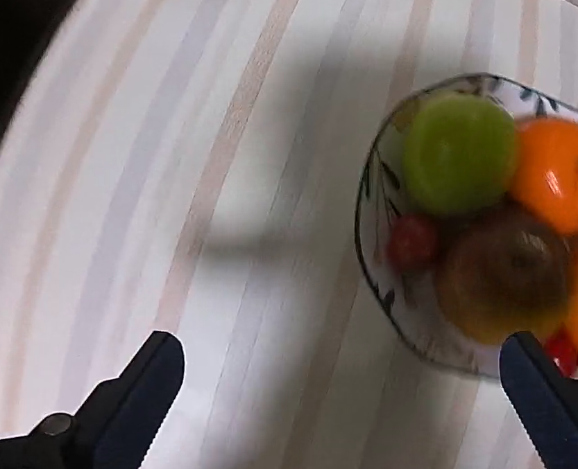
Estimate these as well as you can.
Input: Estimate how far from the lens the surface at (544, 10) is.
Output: about 246 mm
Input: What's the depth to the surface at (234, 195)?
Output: about 223 mm
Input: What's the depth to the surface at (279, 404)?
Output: about 209 mm
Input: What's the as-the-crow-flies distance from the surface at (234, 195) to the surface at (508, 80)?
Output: about 186 mm
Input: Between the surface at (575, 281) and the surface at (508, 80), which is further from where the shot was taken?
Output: the surface at (508, 80)
